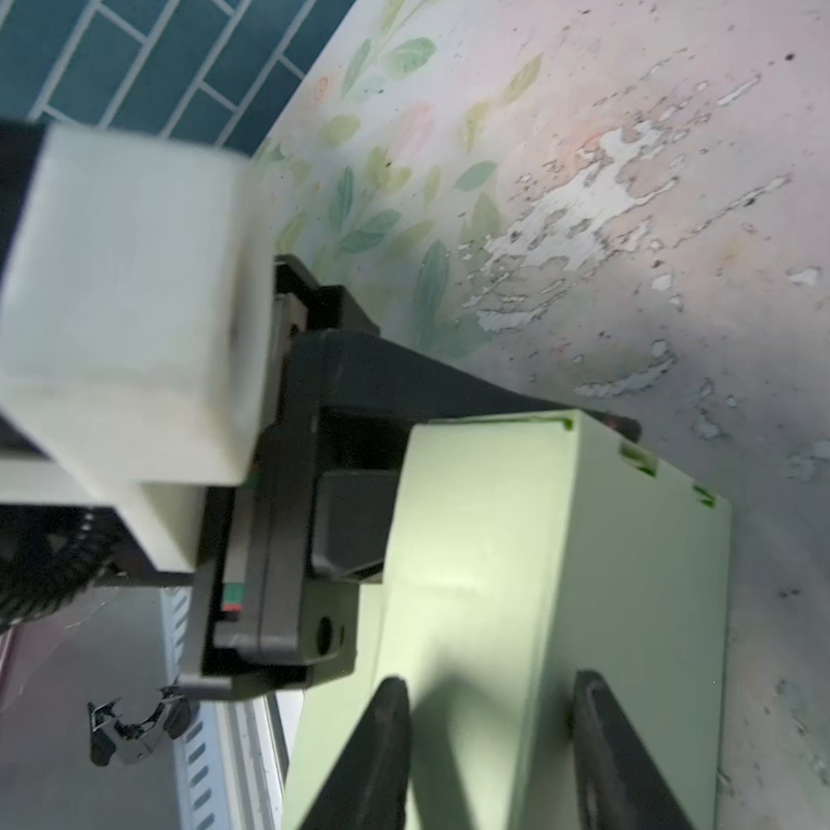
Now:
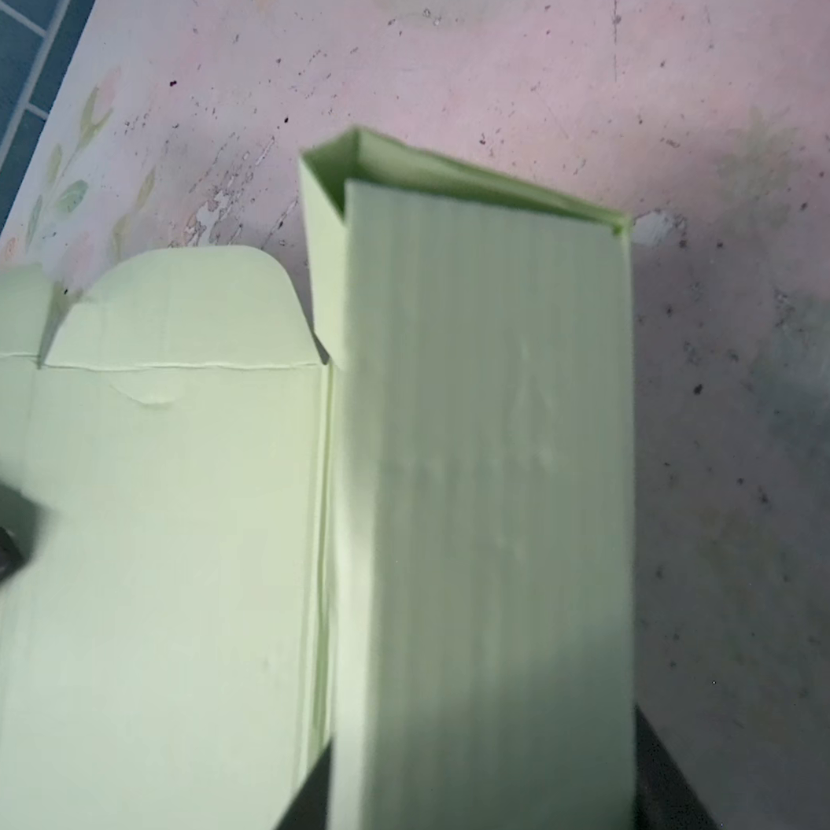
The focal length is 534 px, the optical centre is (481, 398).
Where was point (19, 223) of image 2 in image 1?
[336, 63]
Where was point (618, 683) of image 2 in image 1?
moved
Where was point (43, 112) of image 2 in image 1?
out of view
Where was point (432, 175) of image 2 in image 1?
moved
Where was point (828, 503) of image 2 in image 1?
out of view
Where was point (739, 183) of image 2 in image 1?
out of view
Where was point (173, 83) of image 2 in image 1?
out of view
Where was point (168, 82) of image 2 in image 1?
out of view
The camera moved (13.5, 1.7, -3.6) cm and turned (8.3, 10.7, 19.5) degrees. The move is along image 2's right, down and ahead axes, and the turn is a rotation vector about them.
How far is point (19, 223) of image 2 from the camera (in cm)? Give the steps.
In image 1: (336, 63)
Lens distortion: small, but non-square pixels can throw off triangulation
Estimated depth: about 46.0 cm
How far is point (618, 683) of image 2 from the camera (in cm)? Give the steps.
In image 1: it moved, so can't triangulate
Estimated depth: about 6.2 cm
